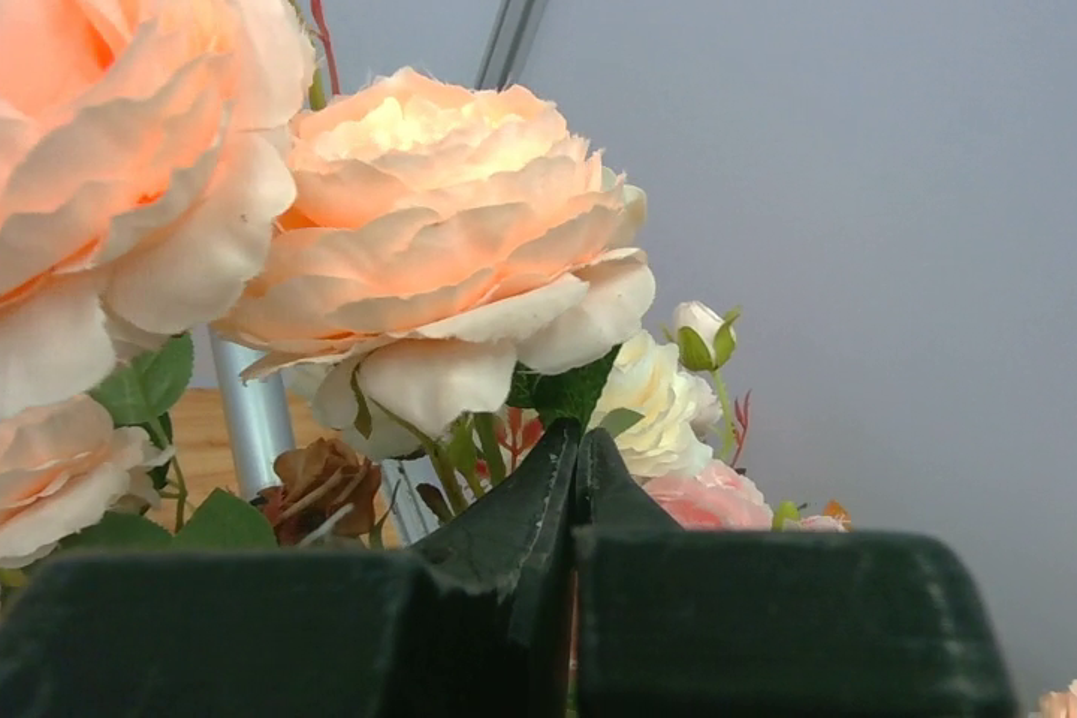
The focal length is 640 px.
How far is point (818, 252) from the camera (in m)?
0.40
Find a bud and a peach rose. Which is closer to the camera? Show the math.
Bud: pixel (702, 329), depth ≈ 28.9 cm
Peach rose: pixel (142, 90), depth ≈ 8.1 cm
Comparison: 8.1 < 28.9
Answer: peach rose
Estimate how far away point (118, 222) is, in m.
0.08
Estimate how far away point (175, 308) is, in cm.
9.0
